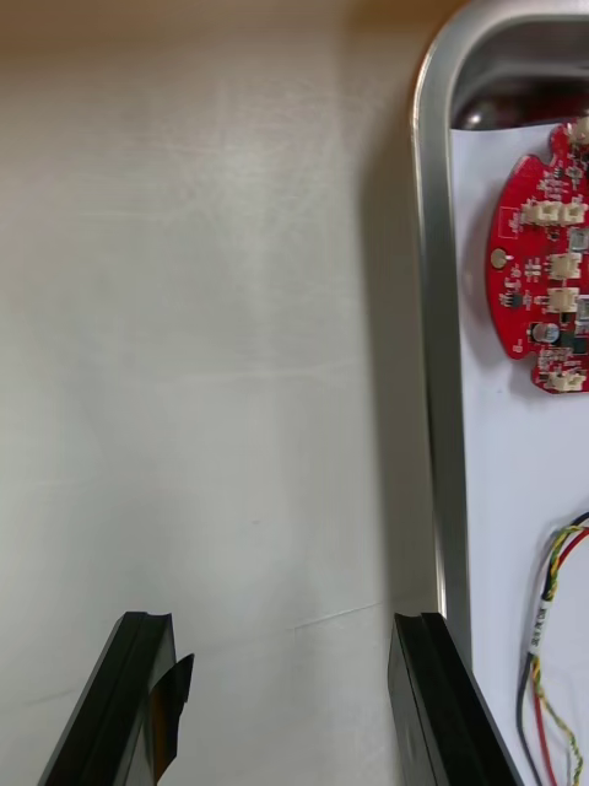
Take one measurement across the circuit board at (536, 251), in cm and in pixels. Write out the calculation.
True size ≈ 7.5 cm
Opposite edges: (536, 155), (536, 386)
Apparent size = 386 - 155 = 231 px
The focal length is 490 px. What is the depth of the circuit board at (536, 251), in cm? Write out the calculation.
Depth = focal length * true size / apparent size = 490 * 7.5 / 231 = 15.9 cm
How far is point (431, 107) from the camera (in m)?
0.154
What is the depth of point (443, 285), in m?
0.161
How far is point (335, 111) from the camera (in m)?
0.154
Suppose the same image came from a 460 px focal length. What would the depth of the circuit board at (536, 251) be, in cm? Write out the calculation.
Depth = focal length * true size / apparent size = 460 * 7.5 / 231 = 14.9 cm
